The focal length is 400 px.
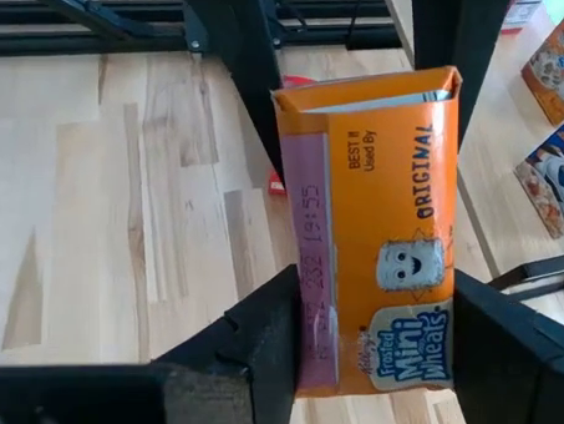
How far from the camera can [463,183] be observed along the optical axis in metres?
0.338

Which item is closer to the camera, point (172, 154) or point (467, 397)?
point (467, 397)

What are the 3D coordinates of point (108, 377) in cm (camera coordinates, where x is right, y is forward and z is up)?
(-1.5, 3.8, -1.4)

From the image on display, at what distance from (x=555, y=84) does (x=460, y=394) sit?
1.279 ft

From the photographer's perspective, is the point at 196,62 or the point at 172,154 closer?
the point at 172,154

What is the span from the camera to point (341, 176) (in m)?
0.078

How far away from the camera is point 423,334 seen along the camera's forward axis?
8.4cm

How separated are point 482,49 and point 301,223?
0.060 metres

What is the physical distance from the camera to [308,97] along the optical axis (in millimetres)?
80

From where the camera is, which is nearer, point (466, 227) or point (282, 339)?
point (282, 339)

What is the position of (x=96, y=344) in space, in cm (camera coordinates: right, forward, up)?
(-17.4, 41.0, -12.6)

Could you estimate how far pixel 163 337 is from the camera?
16.32 inches

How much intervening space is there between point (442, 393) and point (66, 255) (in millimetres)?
413

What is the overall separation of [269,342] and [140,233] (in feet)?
1.359

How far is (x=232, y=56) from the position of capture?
92 millimetres

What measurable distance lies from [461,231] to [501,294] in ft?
1.441

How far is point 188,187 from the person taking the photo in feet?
1.588

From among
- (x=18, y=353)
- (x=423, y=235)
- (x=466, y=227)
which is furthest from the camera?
(x=466, y=227)

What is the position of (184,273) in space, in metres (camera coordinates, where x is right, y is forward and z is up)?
(-0.100, 0.442, -0.065)

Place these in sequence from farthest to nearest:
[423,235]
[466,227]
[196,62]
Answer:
[196,62] > [466,227] > [423,235]

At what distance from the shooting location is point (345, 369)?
0.290ft

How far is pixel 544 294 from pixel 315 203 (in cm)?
49.5

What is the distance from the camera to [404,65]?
58.8 cm
